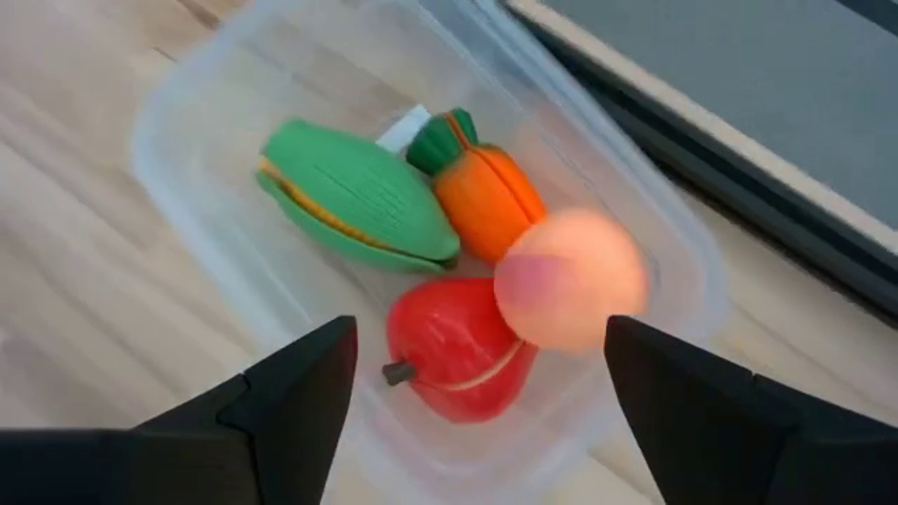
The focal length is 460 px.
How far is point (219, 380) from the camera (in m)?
0.225
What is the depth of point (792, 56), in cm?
24.5
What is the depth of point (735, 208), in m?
0.219
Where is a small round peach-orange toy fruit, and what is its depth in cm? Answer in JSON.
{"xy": [571, 279], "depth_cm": 14.5}
